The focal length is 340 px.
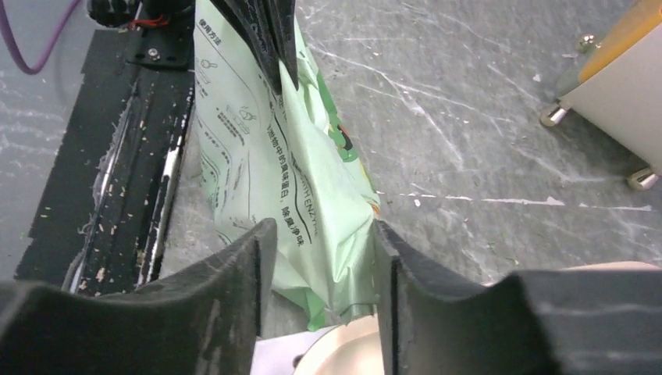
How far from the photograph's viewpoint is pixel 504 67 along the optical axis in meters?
0.46

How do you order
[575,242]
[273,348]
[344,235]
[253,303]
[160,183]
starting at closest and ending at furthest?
[253,303], [344,235], [273,348], [160,183], [575,242]

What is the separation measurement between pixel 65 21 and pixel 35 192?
0.22 metres

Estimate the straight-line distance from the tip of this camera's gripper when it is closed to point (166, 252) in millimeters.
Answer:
241

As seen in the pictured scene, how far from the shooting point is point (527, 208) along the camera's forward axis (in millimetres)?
383

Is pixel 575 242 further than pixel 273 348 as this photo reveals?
Yes

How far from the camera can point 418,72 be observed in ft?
1.44

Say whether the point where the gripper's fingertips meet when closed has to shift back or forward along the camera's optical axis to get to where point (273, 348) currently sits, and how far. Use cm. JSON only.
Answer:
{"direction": "forward", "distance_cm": 15.2}

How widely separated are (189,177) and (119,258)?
9.9 centimetres

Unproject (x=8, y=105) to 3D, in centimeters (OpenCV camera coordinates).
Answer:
(-35.0, -8.6, 35.8)

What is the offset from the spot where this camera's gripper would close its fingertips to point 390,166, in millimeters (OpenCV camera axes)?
(66, -40, 235)

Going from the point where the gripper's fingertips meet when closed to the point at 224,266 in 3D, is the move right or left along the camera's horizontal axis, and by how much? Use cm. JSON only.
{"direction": "left", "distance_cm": 2.5}

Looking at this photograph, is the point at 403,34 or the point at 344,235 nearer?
the point at 344,235

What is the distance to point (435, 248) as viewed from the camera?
1.165 feet

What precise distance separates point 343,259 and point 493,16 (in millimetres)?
506

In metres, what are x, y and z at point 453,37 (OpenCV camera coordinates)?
(0.161, -0.205, 0.466)

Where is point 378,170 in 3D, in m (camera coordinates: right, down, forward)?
(0.046, -0.017, 0.380)

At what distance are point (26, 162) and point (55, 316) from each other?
0.42m

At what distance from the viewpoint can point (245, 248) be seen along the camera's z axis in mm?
109

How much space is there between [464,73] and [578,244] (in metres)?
0.25

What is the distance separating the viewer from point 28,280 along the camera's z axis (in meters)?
0.30

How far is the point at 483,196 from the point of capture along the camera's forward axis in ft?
1.26

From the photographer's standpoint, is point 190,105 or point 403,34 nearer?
point 190,105

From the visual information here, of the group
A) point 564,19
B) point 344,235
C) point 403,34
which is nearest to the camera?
point 344,235

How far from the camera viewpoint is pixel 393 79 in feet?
1.41

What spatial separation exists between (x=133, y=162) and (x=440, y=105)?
14.05 inches

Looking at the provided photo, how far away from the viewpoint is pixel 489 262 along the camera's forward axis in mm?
356
